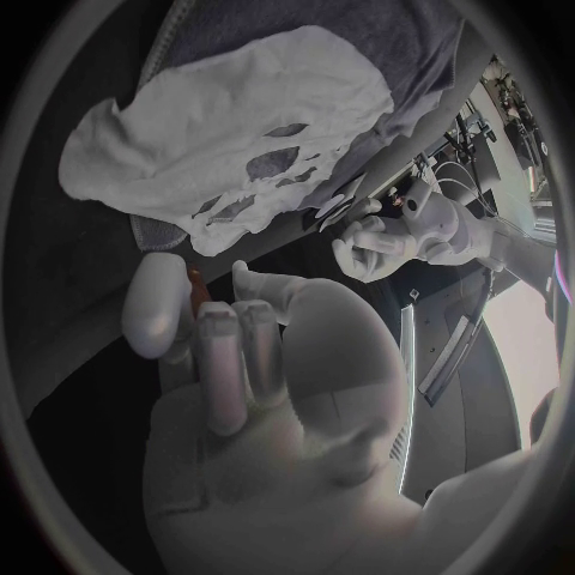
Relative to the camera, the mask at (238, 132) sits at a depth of 8 cm.
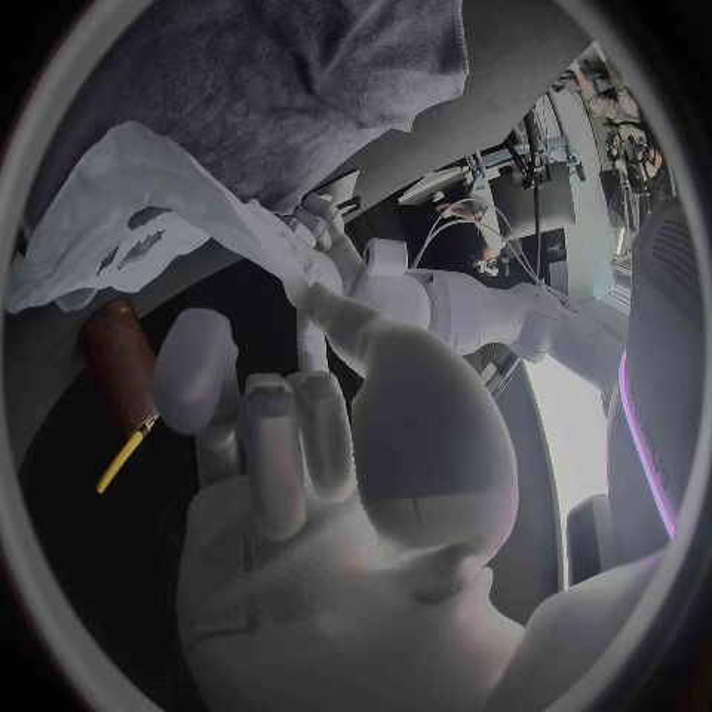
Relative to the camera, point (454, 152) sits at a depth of 34 cm.
